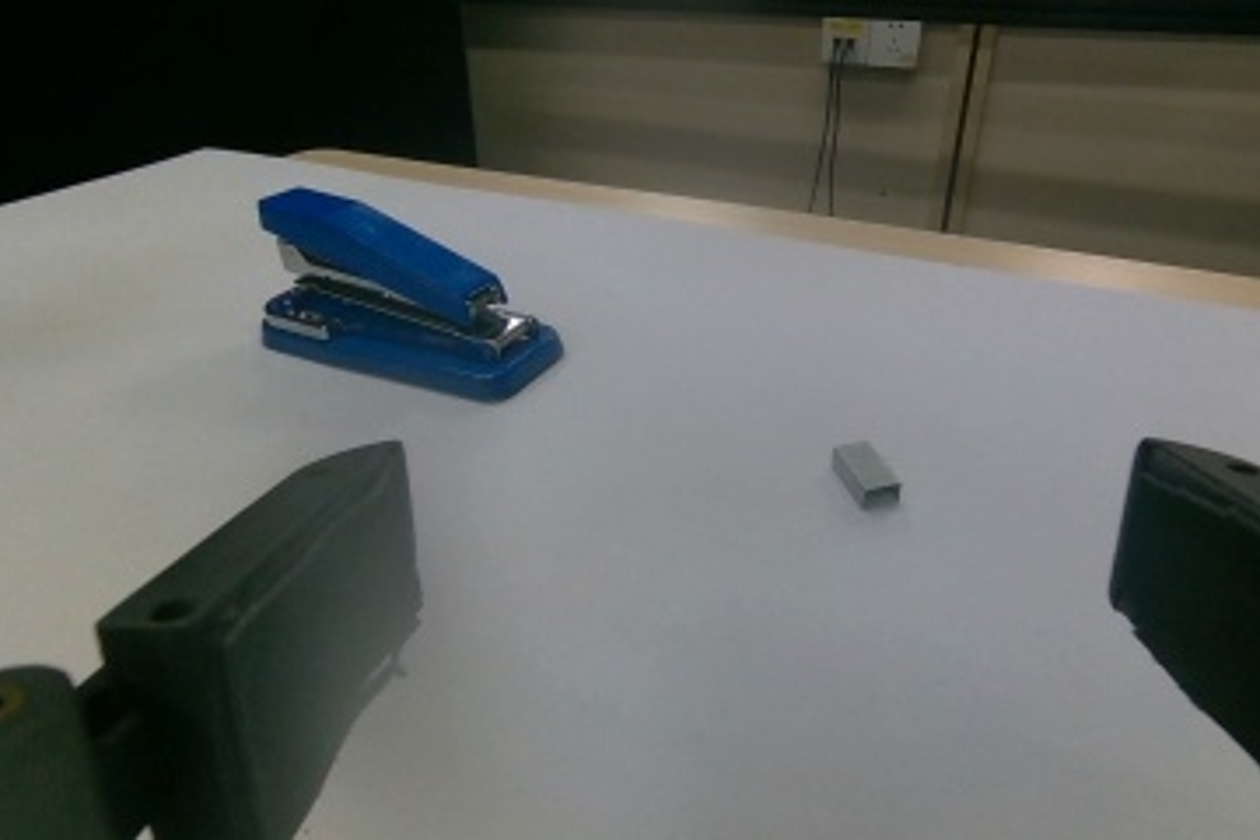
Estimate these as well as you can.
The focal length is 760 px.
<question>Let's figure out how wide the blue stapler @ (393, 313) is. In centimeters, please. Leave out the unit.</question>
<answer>5.9</answer>
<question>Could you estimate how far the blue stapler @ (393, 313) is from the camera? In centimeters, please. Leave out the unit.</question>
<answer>30.8</answer>
